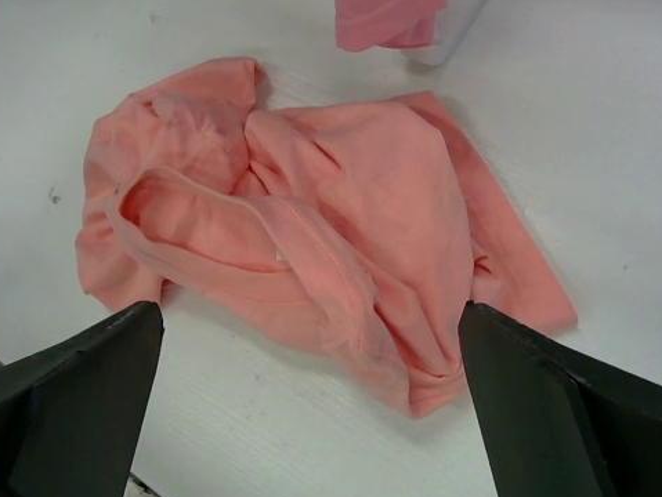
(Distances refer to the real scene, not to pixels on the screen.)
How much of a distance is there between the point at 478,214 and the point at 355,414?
15.6cm

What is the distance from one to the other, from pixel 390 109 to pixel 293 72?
13.2 centimetres

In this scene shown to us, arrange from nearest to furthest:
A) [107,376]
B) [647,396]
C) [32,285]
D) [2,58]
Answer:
[647,396] < [107,376] < [32,285] < [2,58]

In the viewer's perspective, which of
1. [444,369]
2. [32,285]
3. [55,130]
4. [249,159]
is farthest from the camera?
[55,130]

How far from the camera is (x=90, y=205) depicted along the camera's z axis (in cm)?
41.8

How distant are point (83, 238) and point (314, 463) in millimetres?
236

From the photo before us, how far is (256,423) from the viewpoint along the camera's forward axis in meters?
0.38

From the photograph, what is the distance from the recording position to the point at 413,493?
0.34 meters

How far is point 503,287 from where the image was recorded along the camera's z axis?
0.35 metres

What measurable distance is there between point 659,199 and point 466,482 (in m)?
0.22

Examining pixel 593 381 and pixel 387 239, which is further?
pixel 387 239

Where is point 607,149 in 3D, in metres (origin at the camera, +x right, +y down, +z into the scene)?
(0.185, -0.066, 0.369)

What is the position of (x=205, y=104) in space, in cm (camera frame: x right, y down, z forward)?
(-8.6, -9.8, 36.5)

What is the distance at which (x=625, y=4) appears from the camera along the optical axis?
15.39 inches

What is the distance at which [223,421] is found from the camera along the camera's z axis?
383mm

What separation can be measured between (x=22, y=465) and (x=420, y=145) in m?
0.29

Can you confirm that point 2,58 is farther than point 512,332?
Yes

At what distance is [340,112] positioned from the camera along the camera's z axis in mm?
362

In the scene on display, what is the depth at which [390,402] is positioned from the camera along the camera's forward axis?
309 mm

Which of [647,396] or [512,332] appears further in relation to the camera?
[512,332]

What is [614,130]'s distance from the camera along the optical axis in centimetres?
37.1

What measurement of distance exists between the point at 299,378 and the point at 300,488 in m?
0.07

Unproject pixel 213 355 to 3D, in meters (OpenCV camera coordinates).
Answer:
(-0.086, 0.078, 0.397)
